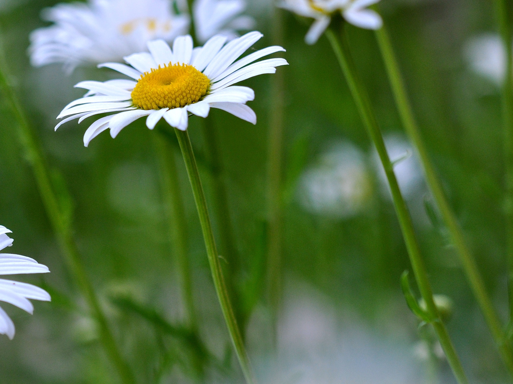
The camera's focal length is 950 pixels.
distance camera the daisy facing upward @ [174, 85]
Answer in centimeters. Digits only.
20.6

